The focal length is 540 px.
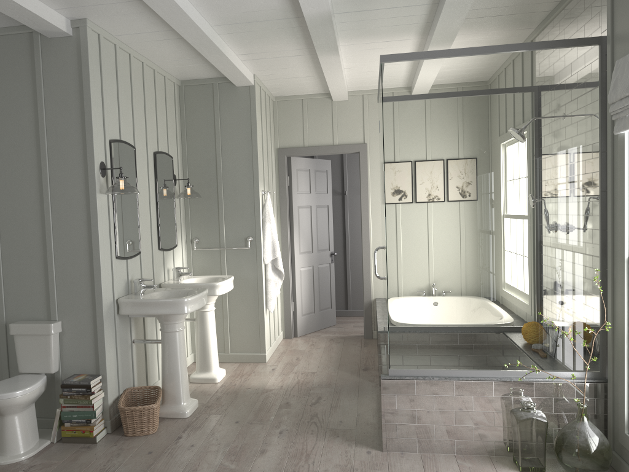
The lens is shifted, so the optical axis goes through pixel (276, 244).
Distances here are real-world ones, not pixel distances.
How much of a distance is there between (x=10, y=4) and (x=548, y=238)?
10.8ft

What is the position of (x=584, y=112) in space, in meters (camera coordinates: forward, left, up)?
(3.01, -1.71, 0.73)

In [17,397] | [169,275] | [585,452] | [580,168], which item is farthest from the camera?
[169,275]

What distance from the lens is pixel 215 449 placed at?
11.2ft

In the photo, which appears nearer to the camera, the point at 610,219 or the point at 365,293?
the point at 610,219

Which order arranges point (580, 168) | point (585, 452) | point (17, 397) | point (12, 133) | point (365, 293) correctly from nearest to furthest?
point (585, 452) < point (580, 168) < point (17, 397) < point (12, 133) < point (365, 293)

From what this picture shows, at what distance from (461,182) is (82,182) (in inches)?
95.4

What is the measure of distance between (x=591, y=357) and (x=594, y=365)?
1.9 inches

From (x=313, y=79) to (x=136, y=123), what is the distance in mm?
2017

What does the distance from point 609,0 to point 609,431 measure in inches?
91.6

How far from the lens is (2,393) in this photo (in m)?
3.29

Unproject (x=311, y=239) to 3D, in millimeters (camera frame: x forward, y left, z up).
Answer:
(6564, -426, 62)

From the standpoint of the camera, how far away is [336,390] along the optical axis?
443cm

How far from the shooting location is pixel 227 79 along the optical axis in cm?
521

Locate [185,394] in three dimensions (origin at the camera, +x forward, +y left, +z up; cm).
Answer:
(403, 68, -111)

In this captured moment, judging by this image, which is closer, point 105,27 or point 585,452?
point 585,452

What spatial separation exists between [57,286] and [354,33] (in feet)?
9.26

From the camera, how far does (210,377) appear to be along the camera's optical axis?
4748mm

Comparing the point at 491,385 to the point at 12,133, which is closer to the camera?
the point at 491,385

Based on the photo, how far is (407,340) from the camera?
3.26m

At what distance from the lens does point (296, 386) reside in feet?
15.0

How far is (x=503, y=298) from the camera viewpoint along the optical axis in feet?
10.3

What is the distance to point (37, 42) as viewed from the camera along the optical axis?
3624mm
